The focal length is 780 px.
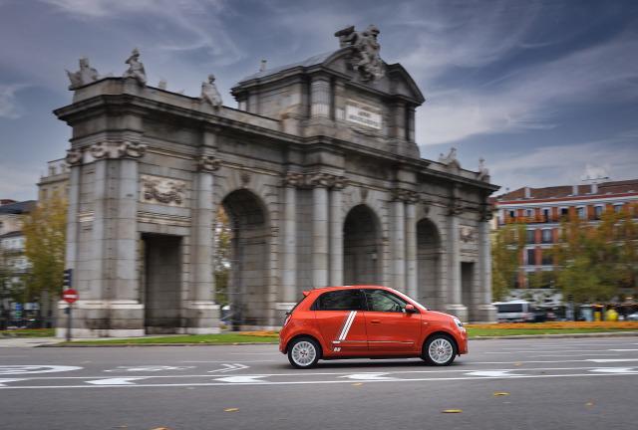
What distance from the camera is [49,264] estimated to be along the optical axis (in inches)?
2088

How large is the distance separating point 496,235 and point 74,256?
53.2m

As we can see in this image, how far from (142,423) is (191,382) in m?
4.23

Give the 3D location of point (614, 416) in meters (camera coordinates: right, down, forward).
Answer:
(3.41, 2.33, 9.02)

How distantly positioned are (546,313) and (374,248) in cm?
3412

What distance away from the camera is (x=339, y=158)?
42.8 m

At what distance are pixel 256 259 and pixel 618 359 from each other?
26161 millimetres

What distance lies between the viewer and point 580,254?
2680 inches

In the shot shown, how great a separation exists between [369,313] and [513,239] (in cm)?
6385

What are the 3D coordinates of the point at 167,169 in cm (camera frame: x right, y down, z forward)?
(-688, -207, 3562)

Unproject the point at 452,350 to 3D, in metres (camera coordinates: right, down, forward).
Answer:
(2.70, 2.76, 15.87)

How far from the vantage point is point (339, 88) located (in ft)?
144

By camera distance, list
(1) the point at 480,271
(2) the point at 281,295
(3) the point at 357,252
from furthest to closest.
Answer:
(1) the point at 480,271, (3) the point at 357,252, (2) the point at 281,295

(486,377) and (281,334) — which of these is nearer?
(486,377)

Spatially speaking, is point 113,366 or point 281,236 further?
point 281,236

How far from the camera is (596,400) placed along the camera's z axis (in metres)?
10.3

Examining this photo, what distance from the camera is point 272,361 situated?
17.9 meters

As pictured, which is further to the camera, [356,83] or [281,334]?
[356,83]

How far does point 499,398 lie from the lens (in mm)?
10547

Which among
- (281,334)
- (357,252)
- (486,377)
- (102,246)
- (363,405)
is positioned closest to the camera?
(363,405)

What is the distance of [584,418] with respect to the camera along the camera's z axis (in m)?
8.93

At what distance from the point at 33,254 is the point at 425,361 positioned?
4354 cm

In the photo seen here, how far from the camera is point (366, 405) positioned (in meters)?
10.1
